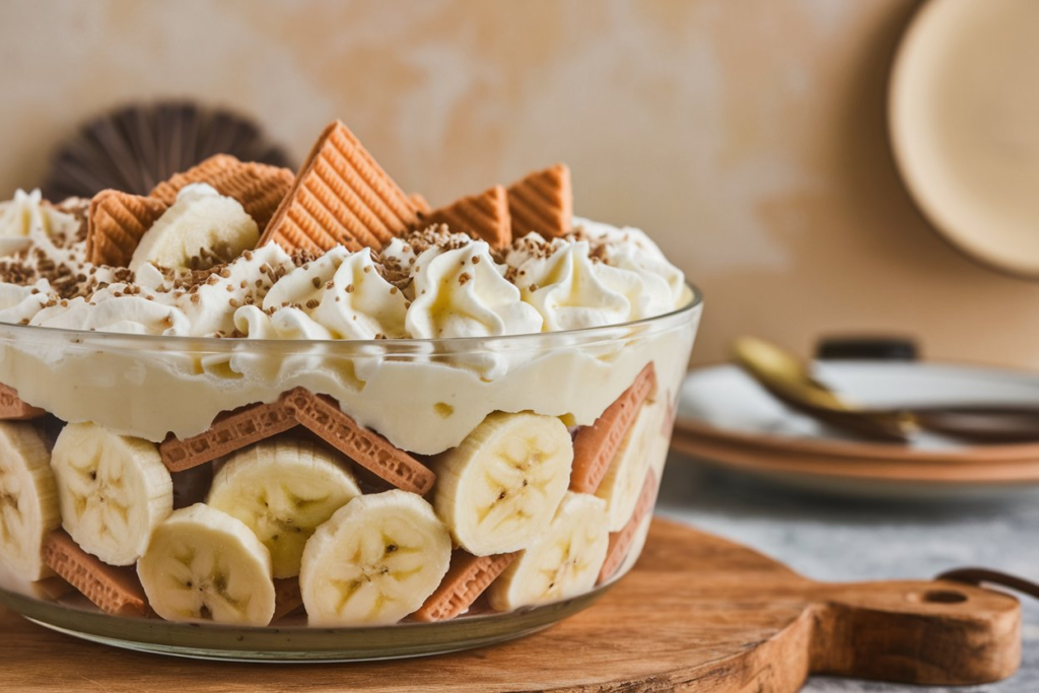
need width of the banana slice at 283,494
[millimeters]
Approximately 33 mm
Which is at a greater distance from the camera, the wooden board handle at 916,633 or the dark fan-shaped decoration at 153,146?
The dark fan-shaped decoration
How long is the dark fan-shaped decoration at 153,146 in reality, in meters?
Approximately 0.088 m
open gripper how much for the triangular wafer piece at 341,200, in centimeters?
Approximately 3.7 cm
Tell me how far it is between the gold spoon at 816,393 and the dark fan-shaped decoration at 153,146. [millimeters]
Approximately 291 mm
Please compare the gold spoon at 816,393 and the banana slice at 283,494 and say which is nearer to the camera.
The banana slice
